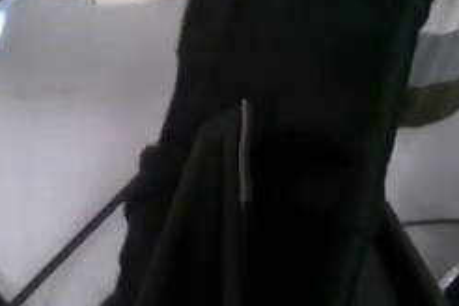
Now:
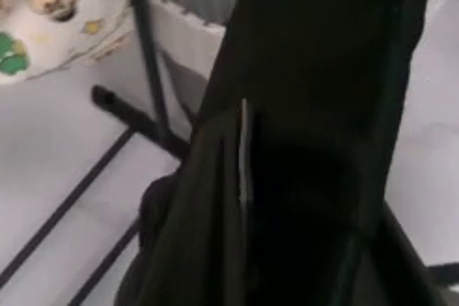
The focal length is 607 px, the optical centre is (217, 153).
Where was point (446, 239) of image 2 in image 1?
out of view
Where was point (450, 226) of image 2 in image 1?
out of view
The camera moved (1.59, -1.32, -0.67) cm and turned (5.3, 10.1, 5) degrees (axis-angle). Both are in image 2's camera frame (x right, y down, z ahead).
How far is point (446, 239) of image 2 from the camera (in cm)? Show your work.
In image 1: out of view, so can't triangulate
Estimated depth ≈ 117.7 cm
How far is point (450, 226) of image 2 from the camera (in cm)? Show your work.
In image 1: out of view, so can't triangulate
Estimated depth ≈ 119.1 cm
